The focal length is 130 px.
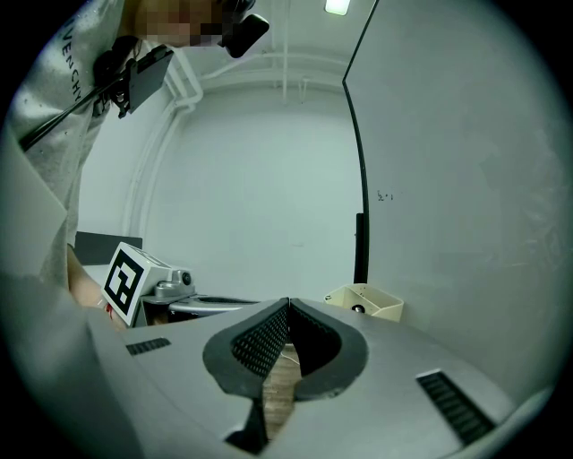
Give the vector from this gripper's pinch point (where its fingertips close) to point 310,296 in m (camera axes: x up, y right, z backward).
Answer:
(-0.657, 0.251, -1.224)

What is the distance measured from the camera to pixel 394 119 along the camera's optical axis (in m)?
0.19

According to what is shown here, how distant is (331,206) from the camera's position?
55.53 inches

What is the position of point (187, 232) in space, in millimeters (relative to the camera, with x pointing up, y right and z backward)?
(-46, -1174, -1395)

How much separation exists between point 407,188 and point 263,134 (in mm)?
1806

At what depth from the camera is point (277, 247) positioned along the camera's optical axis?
1.38 meters

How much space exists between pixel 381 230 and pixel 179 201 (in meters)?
1.98

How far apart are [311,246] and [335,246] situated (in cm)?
25.9

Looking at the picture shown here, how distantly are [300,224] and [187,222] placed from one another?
1323 mm

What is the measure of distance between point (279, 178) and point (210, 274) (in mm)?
1319

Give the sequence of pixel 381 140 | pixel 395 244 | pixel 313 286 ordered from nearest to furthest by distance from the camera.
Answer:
1. pixel 395 244
2. pixel 381 140
3. pixel 313 286

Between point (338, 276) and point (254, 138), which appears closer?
point (338, 276)

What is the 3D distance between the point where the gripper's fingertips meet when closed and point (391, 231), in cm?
23.9

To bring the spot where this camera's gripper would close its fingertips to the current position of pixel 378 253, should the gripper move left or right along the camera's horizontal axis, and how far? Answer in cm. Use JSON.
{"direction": "right", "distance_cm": 20.0}

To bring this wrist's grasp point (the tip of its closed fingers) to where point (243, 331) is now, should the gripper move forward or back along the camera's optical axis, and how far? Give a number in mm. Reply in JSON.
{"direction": "back", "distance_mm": 52}

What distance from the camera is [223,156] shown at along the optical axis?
148.4cm

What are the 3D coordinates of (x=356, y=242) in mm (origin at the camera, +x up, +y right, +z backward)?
(-35, 177, -322)

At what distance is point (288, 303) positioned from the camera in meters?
0.10

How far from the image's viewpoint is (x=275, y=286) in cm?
134.6

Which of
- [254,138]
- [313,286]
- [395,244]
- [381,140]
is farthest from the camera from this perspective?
[254,138]

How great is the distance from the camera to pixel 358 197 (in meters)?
1.42

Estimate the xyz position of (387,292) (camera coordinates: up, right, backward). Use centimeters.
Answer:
(-12.1, 19.0, -20.9)

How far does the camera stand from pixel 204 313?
10.5 cm

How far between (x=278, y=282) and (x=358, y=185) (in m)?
1.41

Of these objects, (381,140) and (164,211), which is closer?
(381,140)

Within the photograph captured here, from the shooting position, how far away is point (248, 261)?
4.498 ft
